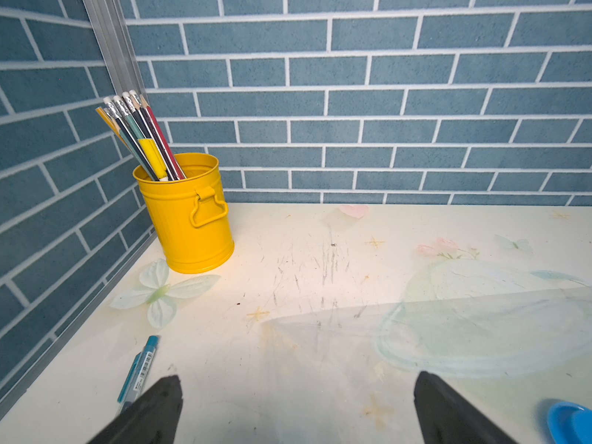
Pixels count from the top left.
front-most of point 545,317, point 203,89 - Point 545,317
point-to-point distance point 228,290–point 545,317 - 14 in
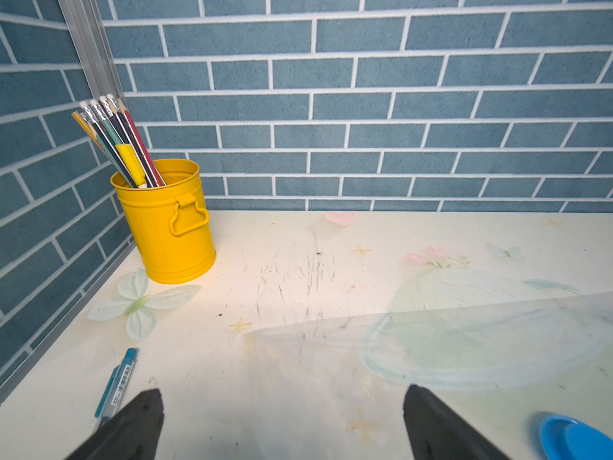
front-most of point 188,382, point 102,19 - Point 188,382
point-to-point distance point 380,44–point 156,320 - 18 in
